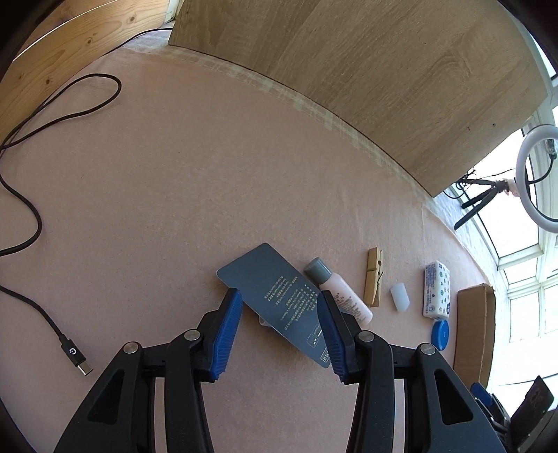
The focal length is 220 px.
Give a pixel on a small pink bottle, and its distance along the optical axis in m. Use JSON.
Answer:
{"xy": [340, 294], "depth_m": 0.157}

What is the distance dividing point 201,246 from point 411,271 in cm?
24.9

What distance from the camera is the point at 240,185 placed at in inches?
6.60

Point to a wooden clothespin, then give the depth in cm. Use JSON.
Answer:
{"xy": [373, 277], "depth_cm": 18.9}

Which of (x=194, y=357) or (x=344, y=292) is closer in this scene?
(x=194, y=357)

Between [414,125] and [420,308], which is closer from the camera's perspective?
[420,308]

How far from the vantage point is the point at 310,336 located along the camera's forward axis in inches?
5.27

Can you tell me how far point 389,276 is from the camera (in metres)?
0.21

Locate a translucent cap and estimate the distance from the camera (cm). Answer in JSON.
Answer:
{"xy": [400, 296], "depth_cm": 19.9}

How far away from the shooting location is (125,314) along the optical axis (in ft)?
0.34

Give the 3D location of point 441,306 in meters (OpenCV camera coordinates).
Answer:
(0.209, 0.089, 0.210)

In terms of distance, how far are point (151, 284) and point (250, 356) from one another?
0.267 ft

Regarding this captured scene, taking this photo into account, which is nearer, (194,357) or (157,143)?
(194,357)

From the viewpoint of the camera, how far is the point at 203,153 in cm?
16.2

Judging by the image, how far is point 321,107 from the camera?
0.27 metres

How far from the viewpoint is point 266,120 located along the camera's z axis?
206 millimetres

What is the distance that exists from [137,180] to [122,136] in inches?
2.05

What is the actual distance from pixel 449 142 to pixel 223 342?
41.0cm

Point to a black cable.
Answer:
(75, 355)

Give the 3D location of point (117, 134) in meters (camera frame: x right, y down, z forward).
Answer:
(-0.140, -0.089, 0.129)

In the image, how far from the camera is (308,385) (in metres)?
0.14

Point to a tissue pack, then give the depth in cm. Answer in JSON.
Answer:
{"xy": [436, 291], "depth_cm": 22.0}
